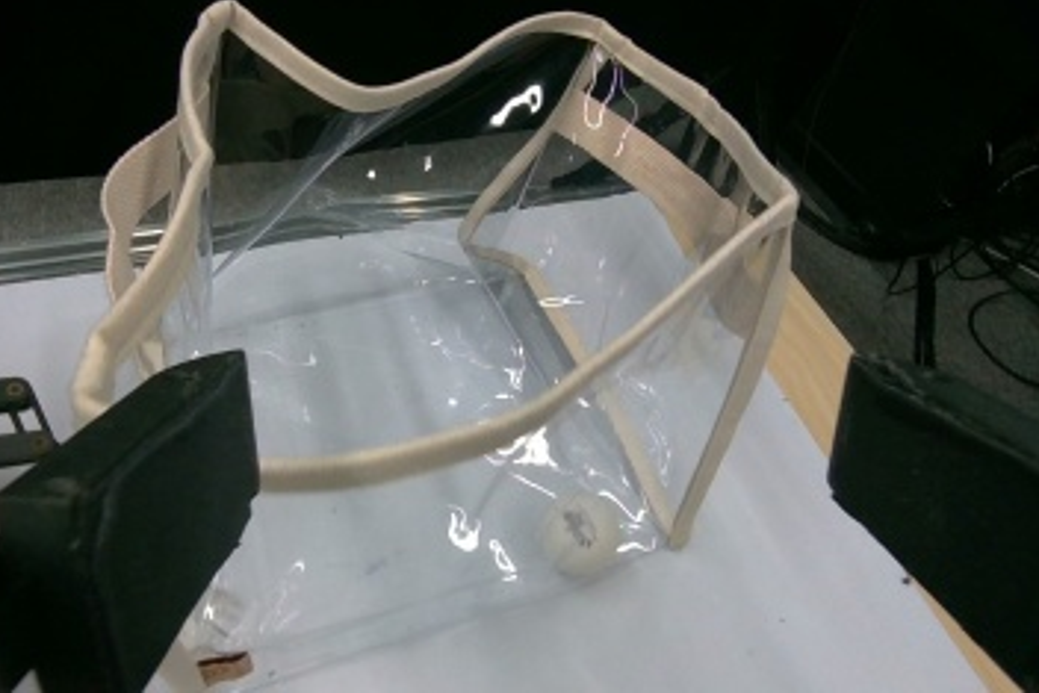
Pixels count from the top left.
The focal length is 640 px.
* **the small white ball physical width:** 41 millimetres
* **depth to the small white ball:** 337 millimetres
